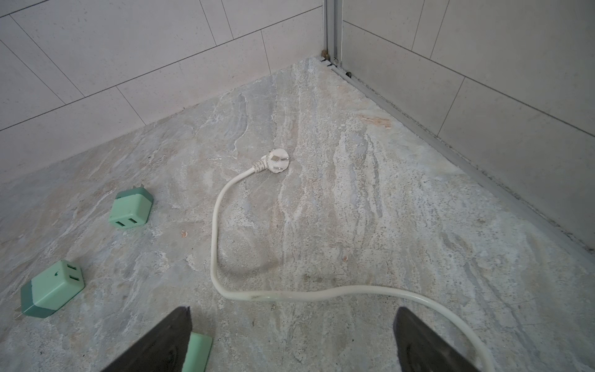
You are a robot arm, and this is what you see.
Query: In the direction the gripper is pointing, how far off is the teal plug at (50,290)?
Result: About 10.6 centimeters
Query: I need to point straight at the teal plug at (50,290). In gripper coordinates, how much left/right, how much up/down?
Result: 26.0 centimeters to the left / 9.8 centimeters down
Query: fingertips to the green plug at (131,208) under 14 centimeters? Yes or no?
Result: No
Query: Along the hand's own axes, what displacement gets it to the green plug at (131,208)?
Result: 20.5 centimeters to the left / 4.7 centimeters down / 18.7 centimeters forward
